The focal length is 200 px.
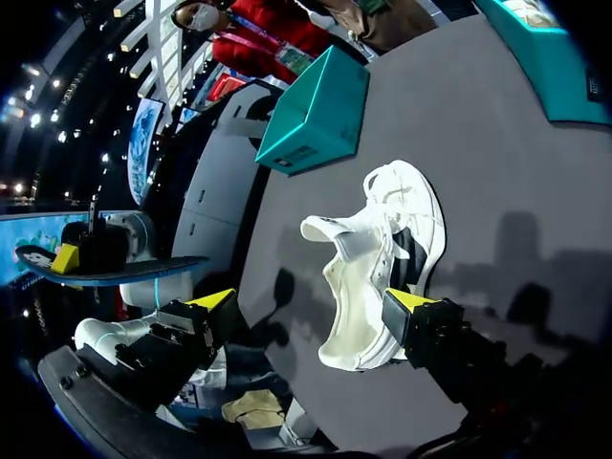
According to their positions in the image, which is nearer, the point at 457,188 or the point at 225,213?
the point at 457,188

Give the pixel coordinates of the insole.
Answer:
(116,271)

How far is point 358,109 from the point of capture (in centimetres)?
43.7

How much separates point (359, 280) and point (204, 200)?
2.47 m

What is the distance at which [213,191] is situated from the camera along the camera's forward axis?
7.594 feet

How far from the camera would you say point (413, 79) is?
319 mm

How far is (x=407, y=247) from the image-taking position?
0.21m

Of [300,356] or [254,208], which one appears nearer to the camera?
[300,356]

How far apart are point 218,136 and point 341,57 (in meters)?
2.38

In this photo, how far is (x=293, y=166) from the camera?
0.63 m

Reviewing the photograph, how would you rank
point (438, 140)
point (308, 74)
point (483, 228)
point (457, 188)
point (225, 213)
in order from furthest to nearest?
point (225, 213), point (308, 74), point (438, 140), point (457, 188), point (483, 228)

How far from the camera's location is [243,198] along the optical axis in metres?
2.53

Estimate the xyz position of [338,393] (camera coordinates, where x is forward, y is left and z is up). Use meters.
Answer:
(0.276, -0.051, -0.326)

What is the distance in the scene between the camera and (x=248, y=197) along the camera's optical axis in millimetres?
2561

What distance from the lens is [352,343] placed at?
199 millimetres

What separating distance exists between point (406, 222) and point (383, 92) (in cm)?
36.7

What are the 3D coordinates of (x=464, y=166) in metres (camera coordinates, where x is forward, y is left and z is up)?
(0.216, -0.215, 0.075)

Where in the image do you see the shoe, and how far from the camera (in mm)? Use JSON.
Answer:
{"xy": [382, 259], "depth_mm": 187}

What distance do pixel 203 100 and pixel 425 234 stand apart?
20.814ft
